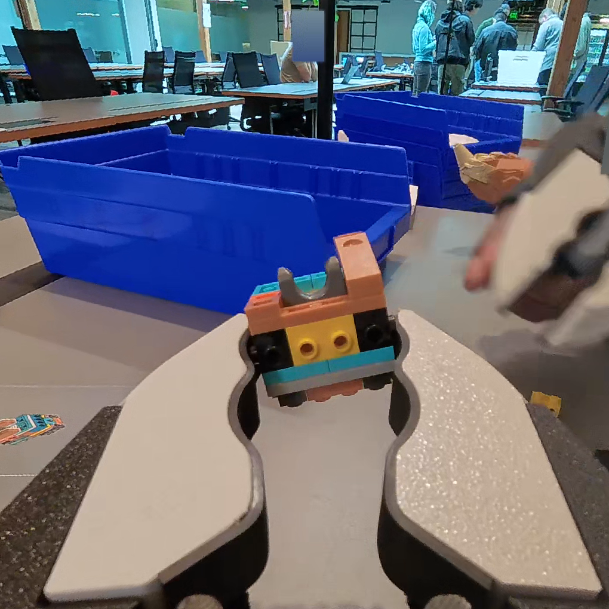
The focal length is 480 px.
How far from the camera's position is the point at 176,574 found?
0.202 feet

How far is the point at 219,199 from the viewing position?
32.6cm

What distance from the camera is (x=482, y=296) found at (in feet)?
1.356

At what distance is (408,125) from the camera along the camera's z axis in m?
0.825

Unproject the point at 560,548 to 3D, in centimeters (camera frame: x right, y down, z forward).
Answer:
(3.6, 3.4, 6.2)

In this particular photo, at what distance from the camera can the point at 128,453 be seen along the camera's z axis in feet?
0.269

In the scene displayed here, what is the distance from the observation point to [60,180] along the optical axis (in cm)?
38.3

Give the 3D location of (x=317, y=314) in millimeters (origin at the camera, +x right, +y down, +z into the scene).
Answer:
(3, 3, 111)

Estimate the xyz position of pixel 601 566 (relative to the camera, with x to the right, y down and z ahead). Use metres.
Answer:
(0.040, 0.035, 0.059)

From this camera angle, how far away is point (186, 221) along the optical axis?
1.145ft

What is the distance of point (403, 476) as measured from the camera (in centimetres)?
7.5

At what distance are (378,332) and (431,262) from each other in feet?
1.288

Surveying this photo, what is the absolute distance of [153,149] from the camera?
1.828 ft
